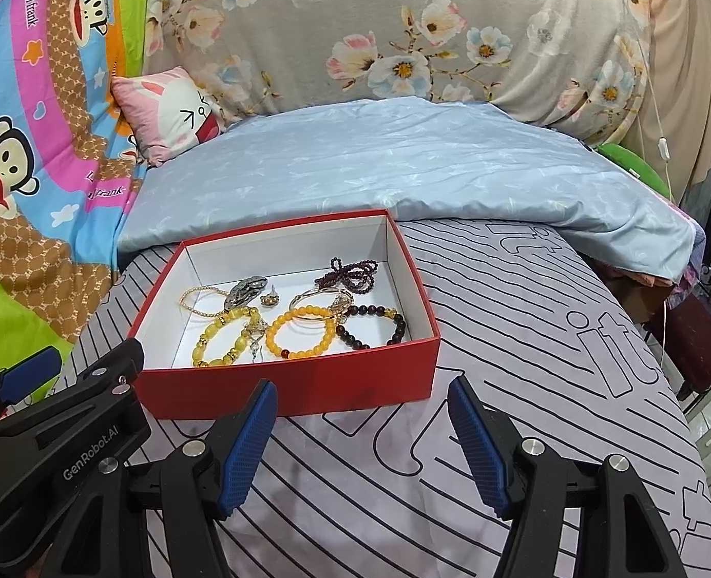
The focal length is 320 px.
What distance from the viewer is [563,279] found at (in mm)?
309

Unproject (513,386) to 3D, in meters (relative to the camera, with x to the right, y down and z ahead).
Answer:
(0.123, 0.075, 0.218)

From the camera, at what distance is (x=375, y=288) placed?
0.32 m

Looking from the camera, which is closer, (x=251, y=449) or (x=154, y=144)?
(x=251, y=449)

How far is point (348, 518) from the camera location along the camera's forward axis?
15.9 cm

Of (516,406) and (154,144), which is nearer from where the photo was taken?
(516,406)

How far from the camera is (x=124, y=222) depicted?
1.508 ft

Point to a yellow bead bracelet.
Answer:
[224, 343]

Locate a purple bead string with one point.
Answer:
(353, 273)

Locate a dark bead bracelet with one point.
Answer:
(375, 327)

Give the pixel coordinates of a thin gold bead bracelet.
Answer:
[202, 298]

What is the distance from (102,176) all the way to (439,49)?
42.51 inches

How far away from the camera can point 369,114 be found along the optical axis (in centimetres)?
92.5

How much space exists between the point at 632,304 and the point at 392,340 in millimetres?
544

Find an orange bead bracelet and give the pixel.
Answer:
(304,331)

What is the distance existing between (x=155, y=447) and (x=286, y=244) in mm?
237

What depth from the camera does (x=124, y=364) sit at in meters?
0.11

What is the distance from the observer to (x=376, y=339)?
0.883 feet

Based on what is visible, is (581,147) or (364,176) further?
(581,147)

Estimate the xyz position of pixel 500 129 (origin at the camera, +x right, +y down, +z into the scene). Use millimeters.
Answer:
(445, -501, 825)

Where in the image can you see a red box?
(308, 383)

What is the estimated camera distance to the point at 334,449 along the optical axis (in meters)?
0.20

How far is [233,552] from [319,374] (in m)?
0.14
